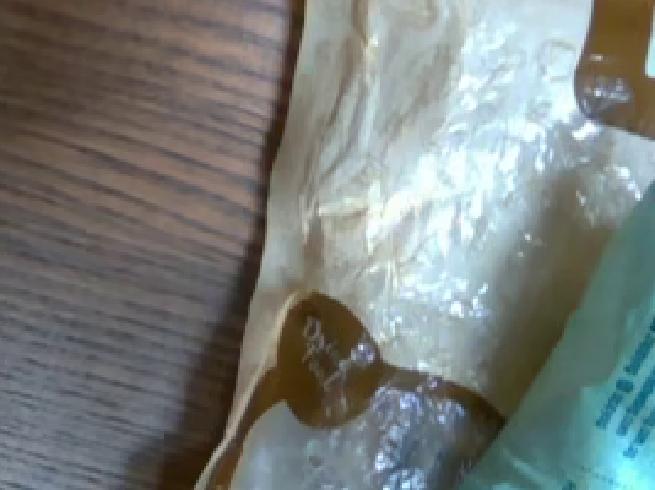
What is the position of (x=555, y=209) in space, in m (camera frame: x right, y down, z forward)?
(0.033, -0.005, 0.128)

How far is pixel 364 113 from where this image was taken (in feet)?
0.42

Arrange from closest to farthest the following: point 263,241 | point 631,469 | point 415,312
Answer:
1. point 631,469
2. point 415,312
3. point 263,241

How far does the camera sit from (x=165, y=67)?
141 millimetres

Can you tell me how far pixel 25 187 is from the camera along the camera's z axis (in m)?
0.14

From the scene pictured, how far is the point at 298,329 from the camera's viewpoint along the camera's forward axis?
0.14 meters

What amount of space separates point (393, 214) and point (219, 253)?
4.0cm

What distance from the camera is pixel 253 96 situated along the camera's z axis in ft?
0.47

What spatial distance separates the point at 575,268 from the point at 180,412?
81 mm

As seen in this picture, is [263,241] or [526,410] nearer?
[526,410]

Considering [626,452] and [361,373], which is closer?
[626,452]

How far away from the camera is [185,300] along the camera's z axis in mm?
154

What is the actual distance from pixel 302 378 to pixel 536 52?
0.06m

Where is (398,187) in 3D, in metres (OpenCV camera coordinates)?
(0.010, -0.009, 0.127)

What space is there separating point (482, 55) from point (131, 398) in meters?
0.09

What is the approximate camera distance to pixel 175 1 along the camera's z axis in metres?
0.14

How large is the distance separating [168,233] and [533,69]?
6.9 centimetres

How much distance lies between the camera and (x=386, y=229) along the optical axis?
0.421 ft

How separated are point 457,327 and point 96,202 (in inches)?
2.69

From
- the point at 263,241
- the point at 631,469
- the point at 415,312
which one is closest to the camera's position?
the point at 631,469

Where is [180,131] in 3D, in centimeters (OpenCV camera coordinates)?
(-2.7, -2.1, 14.5)

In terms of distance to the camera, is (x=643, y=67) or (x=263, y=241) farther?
(x=263, y=241)

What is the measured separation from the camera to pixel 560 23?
124 mm
